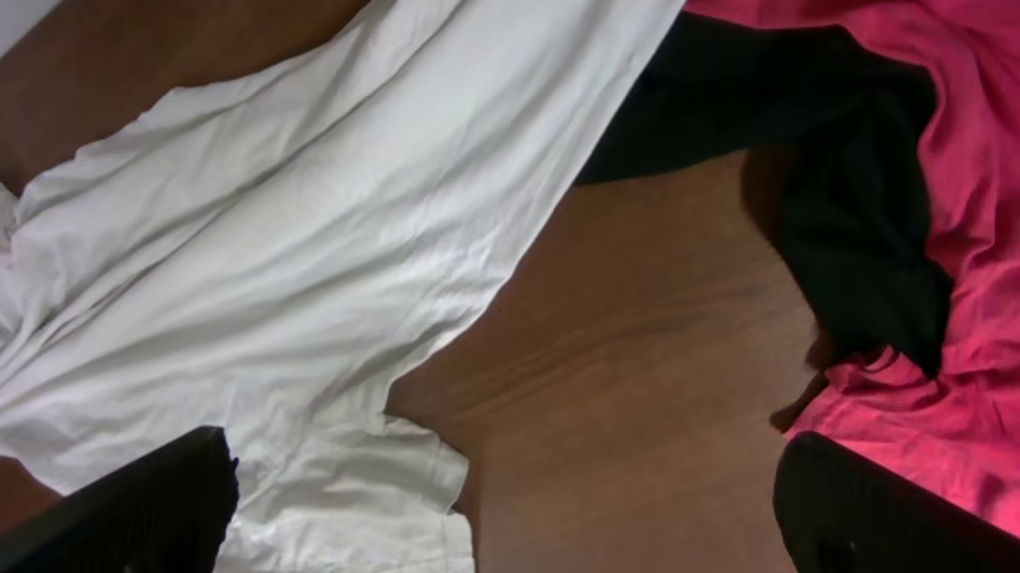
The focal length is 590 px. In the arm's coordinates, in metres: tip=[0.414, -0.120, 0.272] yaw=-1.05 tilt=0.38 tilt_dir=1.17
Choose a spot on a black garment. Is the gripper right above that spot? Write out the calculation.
Black garment: at (740, 87)
Spot straight below the gripper: (614, 247)
Error right in the picture: about 0.068 m
Error up in the picture: about 0.094 m
Picture right, in the arm's axes = (cos(yaw), sin(yaw)) = (cos(-1.05), sin(-1.05)) = (0.498, -0.867)
Picture up, in the arm's axes = (-sin(yaw), cos(yaw)) = (0.867, 0.498)
Move = error right * picture right + error up * picture up = 0.068 * (0.498, -0.867) + 0.094 * (0.867, 0.498) = (0.115, -0.012) m
New position = tip + move = (0.414, -0.120) + (0.115, -0.012) = (0.529, -0.132) m
Distance to move = sqrt(0.115^2 + (-0.012)^2) = 0.116 m
Lined up (within 0.02 m)? 0.116 >= 0.02, so no
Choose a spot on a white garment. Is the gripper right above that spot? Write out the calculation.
White garment: at (230, 268)
Spot straight below the gripper: (614, 247)
Error right in the picture: about -0.276 m
Error up in the picture: about -0.023 m
Picture right, in the arm's axes = (cos(yaw), sin(yaw)) = (cos(-1.05), sin(-1.05)) = (0.498, -0.867)
Picture up, in the arm's axes = (-sin(yaw), cos(yaw)) = (0.867, 0.498)
Move = error right * picture right + error up * picture up = -0.276 * (0.498, -0.867) + (-0.023) * (0.867, 0.498) = (-0.157, 0.228) m
New position = tip + move = (0.414, -0.120) + (-0.157, 0.228) = (0.257, 0.108) m
Distance to move = sqrt((-0.157)^2 + 0.228^2) = 0.277 m
Lined up (within 0.02 m)? 0.277 >= 0.02, so no
